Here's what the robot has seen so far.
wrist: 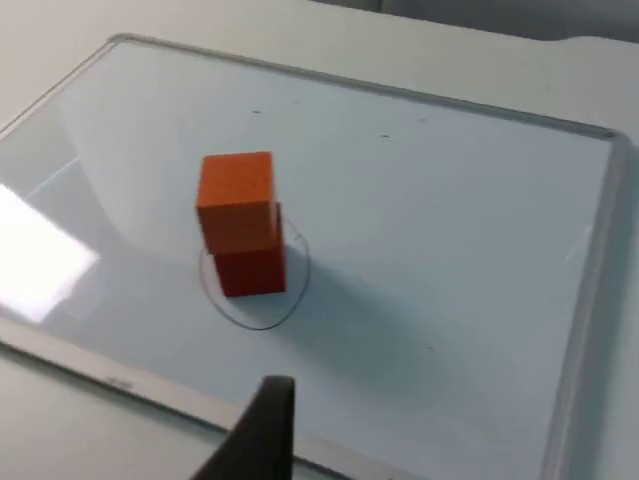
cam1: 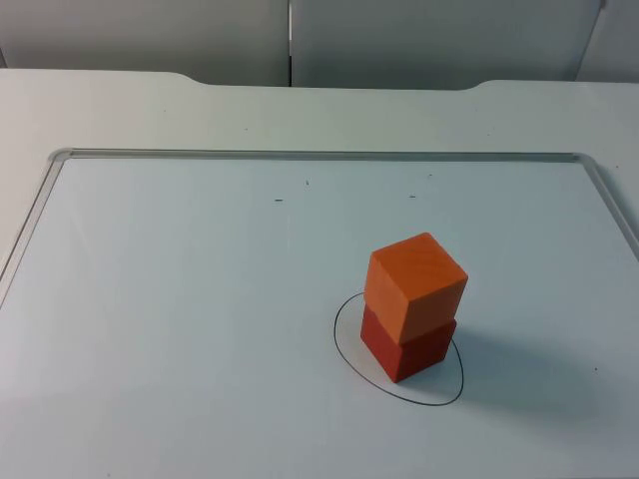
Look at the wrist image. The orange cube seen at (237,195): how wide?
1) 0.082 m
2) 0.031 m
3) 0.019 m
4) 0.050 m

4

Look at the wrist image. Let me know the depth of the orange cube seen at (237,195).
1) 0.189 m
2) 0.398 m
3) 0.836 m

2

